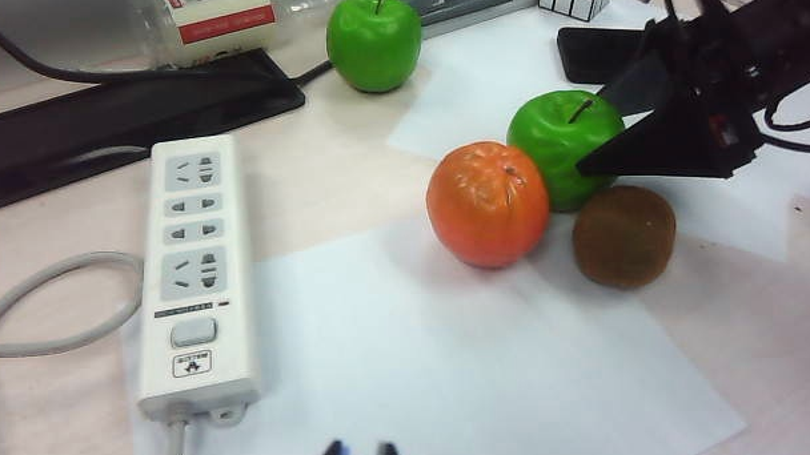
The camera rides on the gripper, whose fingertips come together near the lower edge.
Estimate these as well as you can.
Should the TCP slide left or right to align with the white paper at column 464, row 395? right
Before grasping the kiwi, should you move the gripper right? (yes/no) yes
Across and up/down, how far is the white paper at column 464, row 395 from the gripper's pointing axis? right: 0.031 m / down: 0.171 m
